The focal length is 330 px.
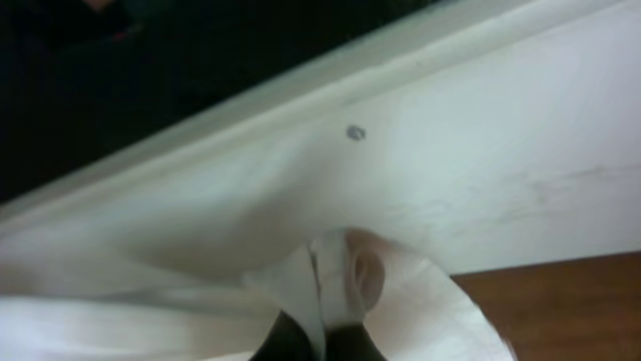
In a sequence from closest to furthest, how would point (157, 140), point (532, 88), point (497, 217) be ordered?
point (532, 88) → point (157, 140) → point (497, 217)

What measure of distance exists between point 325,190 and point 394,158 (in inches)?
3.52

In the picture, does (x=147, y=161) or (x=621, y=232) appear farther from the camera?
(x=621, y=232)

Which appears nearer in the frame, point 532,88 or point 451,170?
point 532,88

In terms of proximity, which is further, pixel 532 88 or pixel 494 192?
pixel 494 192

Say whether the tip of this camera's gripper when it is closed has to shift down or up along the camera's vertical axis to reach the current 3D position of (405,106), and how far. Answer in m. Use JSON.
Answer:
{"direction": "up", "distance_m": 0.099}

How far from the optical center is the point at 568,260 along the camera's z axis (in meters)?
0.446

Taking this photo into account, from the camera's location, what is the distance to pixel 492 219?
0.402m

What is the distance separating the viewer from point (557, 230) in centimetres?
40.8

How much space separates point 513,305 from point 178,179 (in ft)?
1.538

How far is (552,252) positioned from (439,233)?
16.5cm

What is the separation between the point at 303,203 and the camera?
398mm

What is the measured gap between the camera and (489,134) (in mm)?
304

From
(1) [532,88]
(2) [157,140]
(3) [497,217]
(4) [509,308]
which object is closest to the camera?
(1) [532,88]

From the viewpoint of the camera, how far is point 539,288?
44.3 cm

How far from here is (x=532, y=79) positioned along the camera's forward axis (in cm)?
25.7

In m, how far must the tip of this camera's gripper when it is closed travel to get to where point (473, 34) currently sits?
0.224

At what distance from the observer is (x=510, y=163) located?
1.085 feet

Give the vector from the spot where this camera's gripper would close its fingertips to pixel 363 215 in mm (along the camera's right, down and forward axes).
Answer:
(58, 10, 319)

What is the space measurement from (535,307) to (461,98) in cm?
33.2

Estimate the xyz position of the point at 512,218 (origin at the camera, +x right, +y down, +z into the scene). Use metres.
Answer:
(0.239, 0.048, 0.397)

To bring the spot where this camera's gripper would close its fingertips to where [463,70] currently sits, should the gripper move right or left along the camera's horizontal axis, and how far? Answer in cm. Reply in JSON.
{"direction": "right", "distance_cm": 11.5}

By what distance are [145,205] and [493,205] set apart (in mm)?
428

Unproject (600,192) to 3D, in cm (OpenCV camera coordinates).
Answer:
(30.8, 1.4, 35.0)

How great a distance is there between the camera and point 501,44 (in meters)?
0.237

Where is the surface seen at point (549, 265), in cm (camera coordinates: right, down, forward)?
(32.6, 12.1, 45.3)

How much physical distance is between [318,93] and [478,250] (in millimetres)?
334
